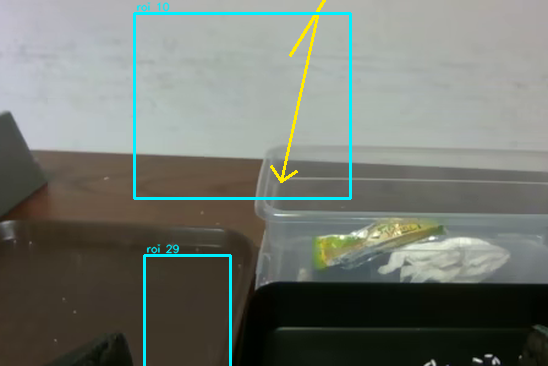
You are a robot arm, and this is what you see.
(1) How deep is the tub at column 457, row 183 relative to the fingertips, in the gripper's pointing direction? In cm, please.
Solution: 30.9 cm
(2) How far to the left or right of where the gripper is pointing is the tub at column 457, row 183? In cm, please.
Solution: right by 13.9 cm
